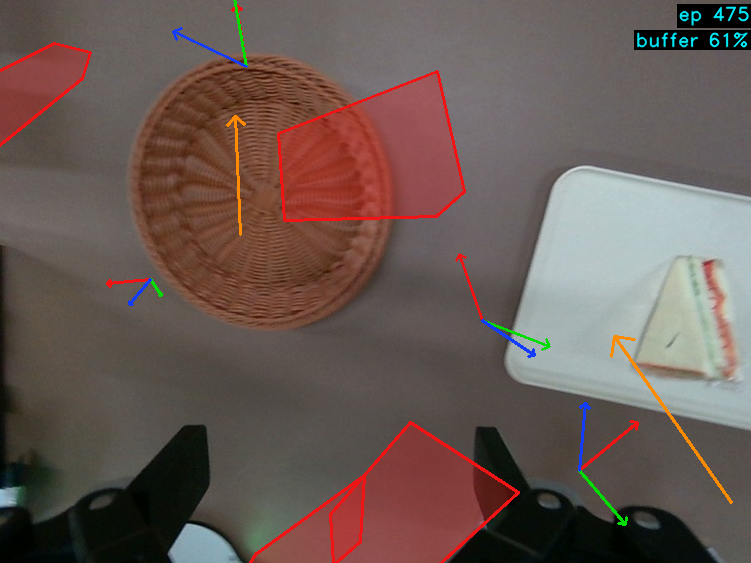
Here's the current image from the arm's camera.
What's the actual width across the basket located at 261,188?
Roughly 289 millimeters
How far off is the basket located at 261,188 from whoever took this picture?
Roughly 522 millimeters
